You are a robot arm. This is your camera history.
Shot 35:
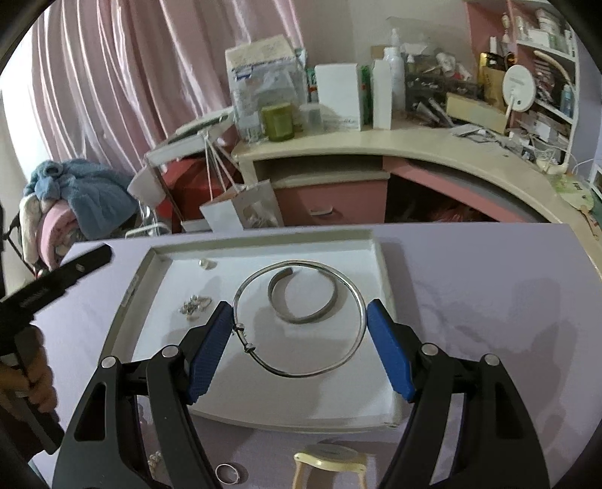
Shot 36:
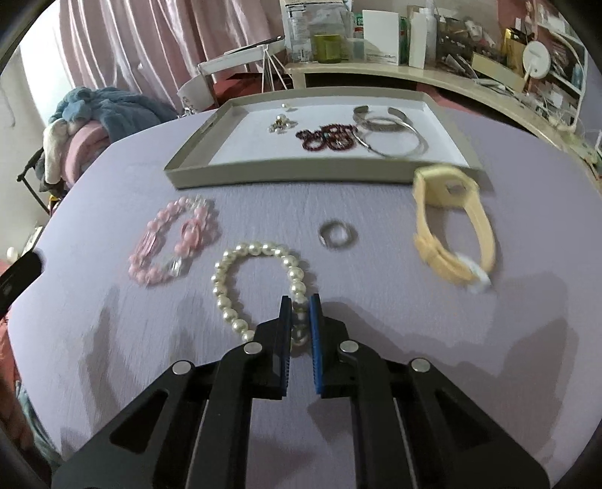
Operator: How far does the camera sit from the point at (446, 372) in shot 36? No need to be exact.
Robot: ~9 cm
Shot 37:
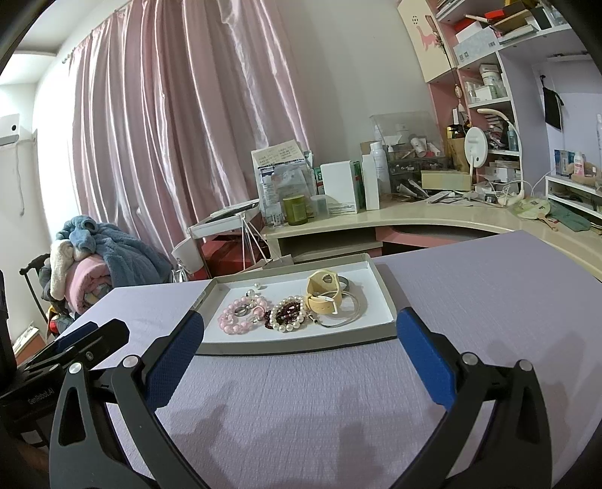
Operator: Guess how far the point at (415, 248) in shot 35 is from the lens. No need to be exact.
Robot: ~24 cm
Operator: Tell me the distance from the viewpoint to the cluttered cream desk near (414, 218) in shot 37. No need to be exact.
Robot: ~65 cm
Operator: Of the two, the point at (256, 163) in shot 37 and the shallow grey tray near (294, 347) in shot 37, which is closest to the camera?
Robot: the shallow grey tray near (294, 347) in shot 37
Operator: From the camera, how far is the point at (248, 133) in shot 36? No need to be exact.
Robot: ~26 cm
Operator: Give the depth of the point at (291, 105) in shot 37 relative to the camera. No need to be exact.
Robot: ~92 cm
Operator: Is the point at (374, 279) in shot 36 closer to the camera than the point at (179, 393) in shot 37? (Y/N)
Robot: Y
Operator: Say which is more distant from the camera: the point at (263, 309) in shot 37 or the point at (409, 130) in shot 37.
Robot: the point at (409, 130) in shot 37
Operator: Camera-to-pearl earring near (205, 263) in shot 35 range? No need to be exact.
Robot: ~27 cm
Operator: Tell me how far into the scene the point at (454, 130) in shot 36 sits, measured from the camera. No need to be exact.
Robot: ~19 cm
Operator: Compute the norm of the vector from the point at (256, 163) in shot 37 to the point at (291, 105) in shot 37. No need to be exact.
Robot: ~34 cm
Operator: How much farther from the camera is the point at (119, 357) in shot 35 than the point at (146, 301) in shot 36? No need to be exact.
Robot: 4 cm
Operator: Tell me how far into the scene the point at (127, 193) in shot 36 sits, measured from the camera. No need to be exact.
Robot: ~25 cm
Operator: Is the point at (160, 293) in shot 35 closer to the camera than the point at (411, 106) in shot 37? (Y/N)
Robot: Y
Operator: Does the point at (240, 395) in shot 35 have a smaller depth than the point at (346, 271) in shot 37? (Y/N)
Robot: Y
